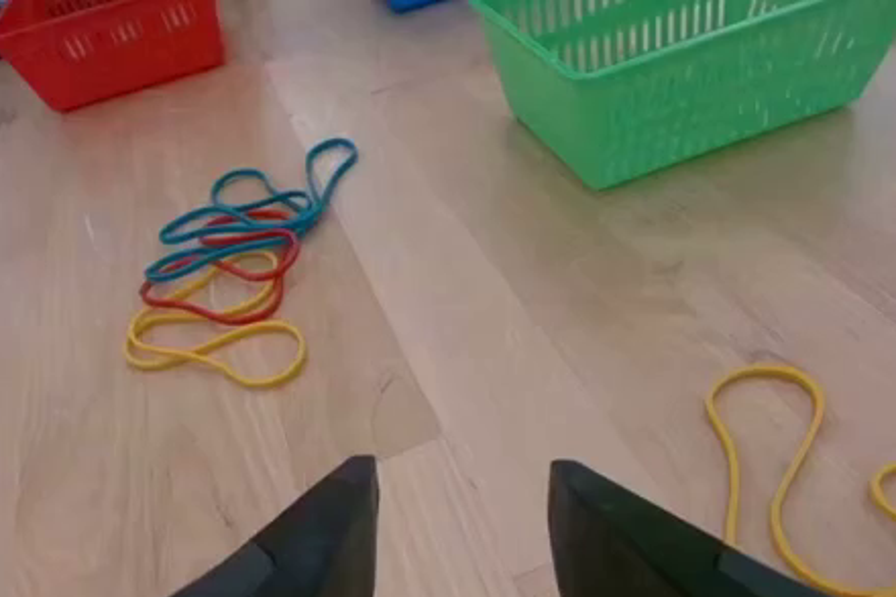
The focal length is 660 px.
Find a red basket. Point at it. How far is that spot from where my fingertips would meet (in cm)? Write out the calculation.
Where the fingertips would meet: at (469, 482), depth ≈ 10.9 cm
Red basket: at (92, 49), depth ≈ 42.2 cm
Forward = object depth - fingertip depth = 42.2 - 10.9 = 31.3 cm
Right of the fingertips ≈ -21.3 cm
Down from the fingertips ≈ -22.5 cm
Straight-line distance = √(forward² + right² + down²) = √(31.3² + (-21.3)² + (-22.5)²) = 44.0 cm
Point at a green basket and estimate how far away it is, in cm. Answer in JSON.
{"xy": [644, 80], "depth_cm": 22.8}
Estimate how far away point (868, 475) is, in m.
0.169
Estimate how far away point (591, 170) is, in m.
0.262
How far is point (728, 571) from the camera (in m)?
0.068
